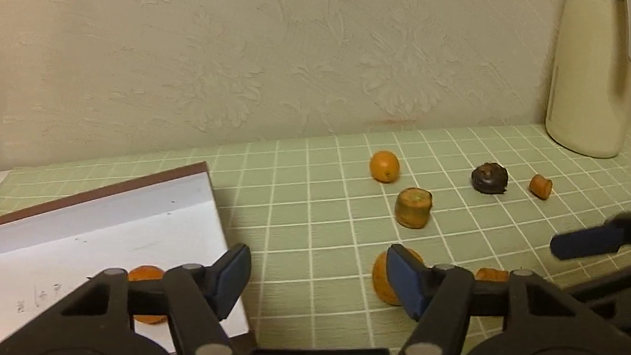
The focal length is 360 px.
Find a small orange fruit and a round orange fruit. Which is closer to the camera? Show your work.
Small orange fruit: at (385, 167), depth ~ 35.9 cm
Round orange fruit: at (143, 271), depth ~ 21.8 cm
Comparison: 21.8 < 35.9
Closer: round orange fruit
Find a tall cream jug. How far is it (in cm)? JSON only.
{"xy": [601, 52], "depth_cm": 32.0}
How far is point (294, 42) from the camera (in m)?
0.436
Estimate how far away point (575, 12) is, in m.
0.338
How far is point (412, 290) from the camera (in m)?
0.105
